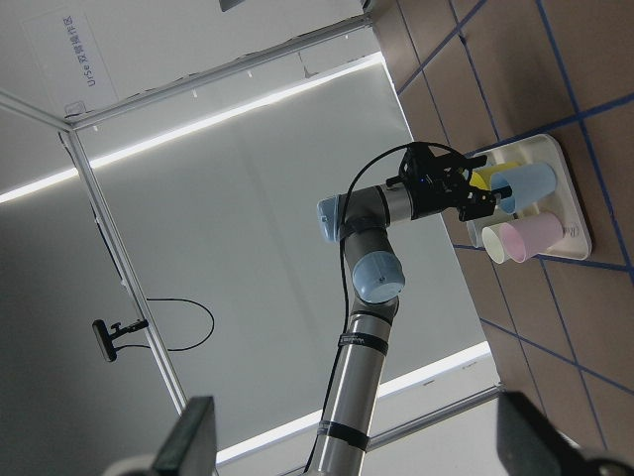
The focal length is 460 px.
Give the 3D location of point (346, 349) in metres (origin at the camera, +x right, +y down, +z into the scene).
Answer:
(0.037, 0.178, 0.715)

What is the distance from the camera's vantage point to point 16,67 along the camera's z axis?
2451mm

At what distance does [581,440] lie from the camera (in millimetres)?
1044

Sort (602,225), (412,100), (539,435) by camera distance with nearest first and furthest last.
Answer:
(539,435), (602,225), (412,100)

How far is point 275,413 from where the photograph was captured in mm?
2565

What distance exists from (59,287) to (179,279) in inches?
24.50

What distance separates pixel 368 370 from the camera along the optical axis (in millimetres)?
692

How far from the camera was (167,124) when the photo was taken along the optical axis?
2.50 metres

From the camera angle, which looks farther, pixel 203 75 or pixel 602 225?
pixel 203 75

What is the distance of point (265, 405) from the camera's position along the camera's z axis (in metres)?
2.56

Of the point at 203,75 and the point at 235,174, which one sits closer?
the point at 203,75

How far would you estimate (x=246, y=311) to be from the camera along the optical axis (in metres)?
2.55

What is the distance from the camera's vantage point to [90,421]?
97.16 inches

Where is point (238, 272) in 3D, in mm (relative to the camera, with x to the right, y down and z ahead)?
(-468, 205, 2541)

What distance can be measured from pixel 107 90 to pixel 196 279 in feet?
3.71

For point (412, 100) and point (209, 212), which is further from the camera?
point (209, 212)

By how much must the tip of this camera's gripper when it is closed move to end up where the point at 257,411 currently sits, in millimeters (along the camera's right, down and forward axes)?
(-377, 923, 2401)

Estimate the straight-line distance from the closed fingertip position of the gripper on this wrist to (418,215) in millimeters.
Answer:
620

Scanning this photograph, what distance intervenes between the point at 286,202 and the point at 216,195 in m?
0.39

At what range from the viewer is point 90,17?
2.47 m

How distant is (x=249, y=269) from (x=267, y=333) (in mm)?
374

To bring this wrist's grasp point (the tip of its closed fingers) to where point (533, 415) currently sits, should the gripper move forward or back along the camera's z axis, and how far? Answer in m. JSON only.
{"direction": "back", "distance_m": 0.033}

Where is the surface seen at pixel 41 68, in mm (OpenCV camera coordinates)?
(-1520, -898, 2459)

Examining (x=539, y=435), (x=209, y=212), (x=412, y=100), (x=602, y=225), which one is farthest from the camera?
(x=209, y=212)

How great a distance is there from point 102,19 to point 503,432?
2.92 m

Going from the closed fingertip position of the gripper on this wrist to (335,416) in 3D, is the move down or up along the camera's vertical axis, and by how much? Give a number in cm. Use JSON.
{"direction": "down", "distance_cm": 19.9}

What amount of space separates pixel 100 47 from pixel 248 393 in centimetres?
206.0
